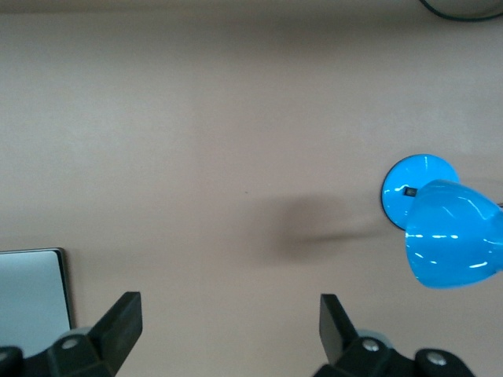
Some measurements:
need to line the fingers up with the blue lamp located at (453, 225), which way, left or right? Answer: Right.
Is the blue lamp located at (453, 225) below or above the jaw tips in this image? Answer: Above.
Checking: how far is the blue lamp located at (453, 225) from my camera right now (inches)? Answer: 11.7 inches.
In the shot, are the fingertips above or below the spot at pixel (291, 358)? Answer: Above.
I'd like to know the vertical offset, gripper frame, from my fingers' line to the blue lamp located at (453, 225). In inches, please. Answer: Up 0.3 inches.
